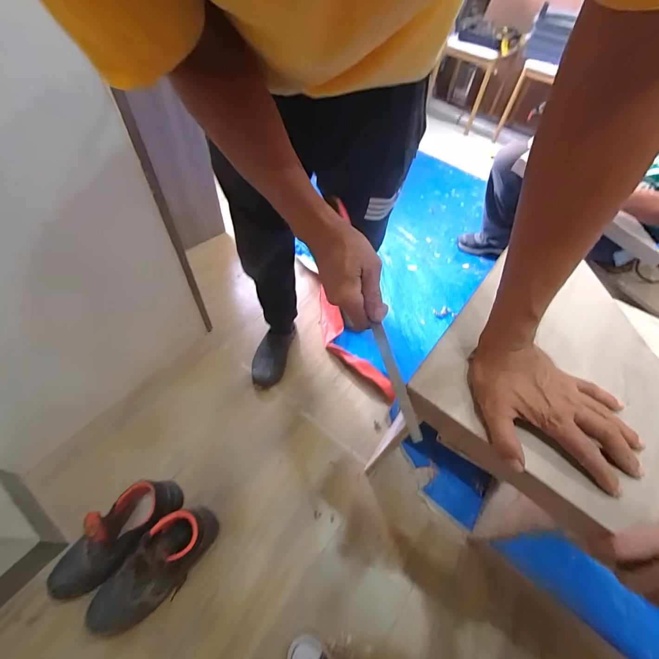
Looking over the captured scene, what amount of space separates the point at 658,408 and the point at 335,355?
0.828 metres

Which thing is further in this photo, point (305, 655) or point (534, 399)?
point (305, 655)

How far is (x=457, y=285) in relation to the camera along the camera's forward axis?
1.343 meters

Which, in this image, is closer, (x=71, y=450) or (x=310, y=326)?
(x=71, y=450)

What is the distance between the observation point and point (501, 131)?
2.069 m

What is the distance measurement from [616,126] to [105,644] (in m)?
1.096

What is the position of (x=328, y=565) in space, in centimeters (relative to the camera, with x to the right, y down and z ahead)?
(-0.3, 54.0, 75.8)

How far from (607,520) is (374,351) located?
82.8cm

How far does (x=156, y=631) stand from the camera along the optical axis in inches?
26.90

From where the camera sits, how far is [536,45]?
1785 millimetres

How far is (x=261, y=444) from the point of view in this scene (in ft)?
2.991

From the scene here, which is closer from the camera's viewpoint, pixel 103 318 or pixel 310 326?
pixel 103 318

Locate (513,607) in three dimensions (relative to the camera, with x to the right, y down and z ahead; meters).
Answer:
(0.416, 0.630, 0.750)

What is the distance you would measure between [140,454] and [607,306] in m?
1.123

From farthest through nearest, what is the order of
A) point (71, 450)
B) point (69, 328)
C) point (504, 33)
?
point (504, 33) → point (71, 450) → point (69, 328)

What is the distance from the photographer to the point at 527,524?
2.231 ft

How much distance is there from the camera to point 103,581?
0.680 metres

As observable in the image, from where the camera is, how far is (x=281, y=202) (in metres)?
0.355

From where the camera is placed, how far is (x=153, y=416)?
101.2 cm

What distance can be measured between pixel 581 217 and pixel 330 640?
2.822ft

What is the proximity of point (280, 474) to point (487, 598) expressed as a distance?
0.552 m

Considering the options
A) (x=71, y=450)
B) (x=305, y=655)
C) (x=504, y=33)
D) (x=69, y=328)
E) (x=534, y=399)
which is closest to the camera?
(x=534, y=399)

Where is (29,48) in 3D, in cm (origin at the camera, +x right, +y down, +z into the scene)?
(-41.4, -38.8, 45.6)
